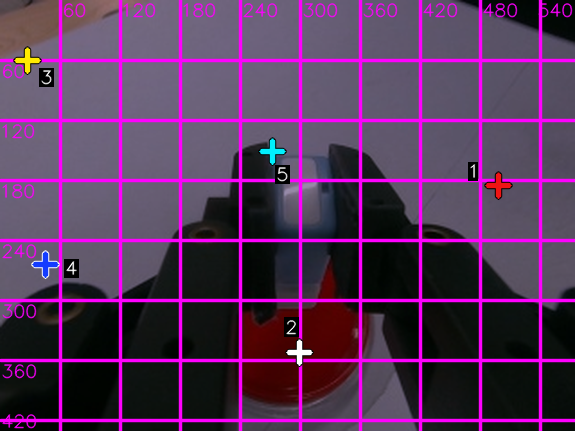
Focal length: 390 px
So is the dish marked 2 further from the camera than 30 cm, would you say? no
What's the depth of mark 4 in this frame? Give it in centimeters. approx. 17.8 cm
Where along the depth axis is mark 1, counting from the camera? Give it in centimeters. approx. 24.9 cm
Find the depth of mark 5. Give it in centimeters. approx. 24.2 cm
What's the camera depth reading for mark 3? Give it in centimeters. approx. 26.5 cm
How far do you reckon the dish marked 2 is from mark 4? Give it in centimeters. approx. 12.4 cm
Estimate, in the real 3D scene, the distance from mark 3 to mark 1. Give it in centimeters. approx. 32.8 cm
